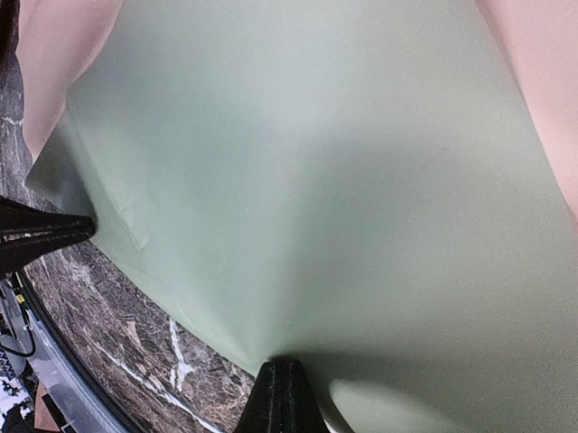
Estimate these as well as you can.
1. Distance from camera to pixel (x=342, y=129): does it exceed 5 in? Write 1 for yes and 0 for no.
0
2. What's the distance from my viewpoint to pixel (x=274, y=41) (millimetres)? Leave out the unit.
68
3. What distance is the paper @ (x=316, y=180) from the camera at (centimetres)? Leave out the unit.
7.1
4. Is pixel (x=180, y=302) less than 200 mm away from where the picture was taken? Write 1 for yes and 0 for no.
1
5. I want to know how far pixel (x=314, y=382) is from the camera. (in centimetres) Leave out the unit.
8.8
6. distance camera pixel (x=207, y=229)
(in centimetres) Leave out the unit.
9.6
